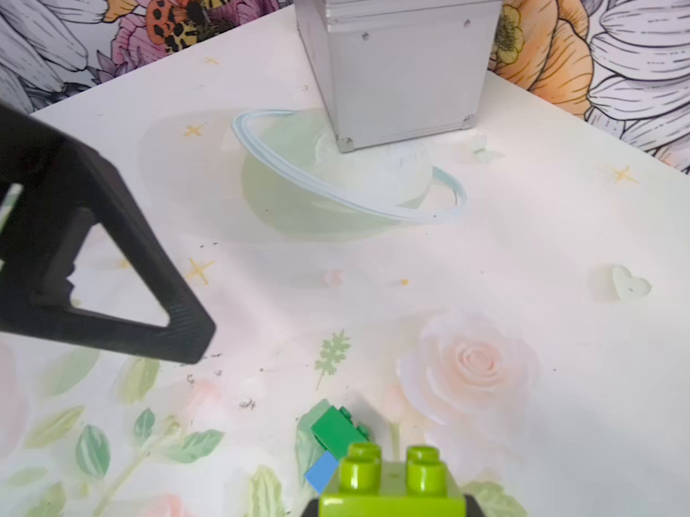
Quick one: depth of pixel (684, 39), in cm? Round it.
Somewhere near 33 centimetres.
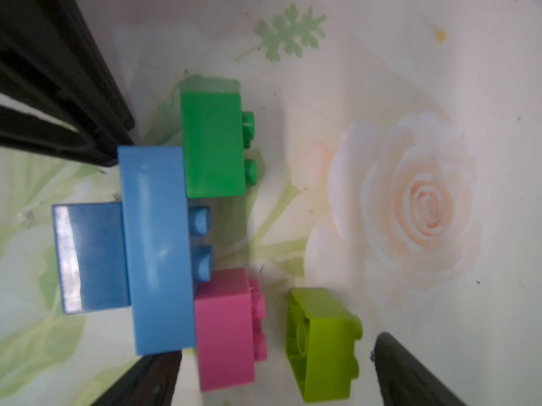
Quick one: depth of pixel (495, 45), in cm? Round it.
Somewhere near 14 centimetres.
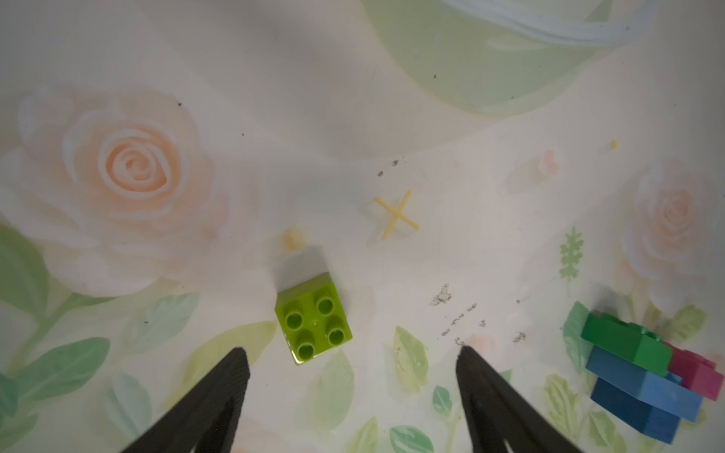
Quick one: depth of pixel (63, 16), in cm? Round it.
Somewhere near 12 centimetres.
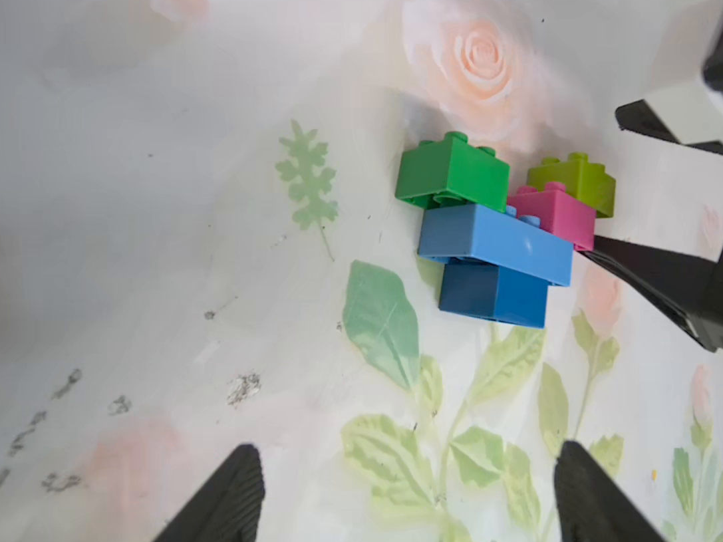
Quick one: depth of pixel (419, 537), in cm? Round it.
Somewhere near 19 centimetres.
